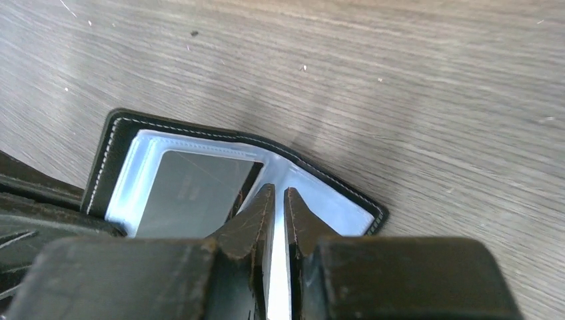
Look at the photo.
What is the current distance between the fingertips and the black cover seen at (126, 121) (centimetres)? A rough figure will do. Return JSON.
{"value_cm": 8}
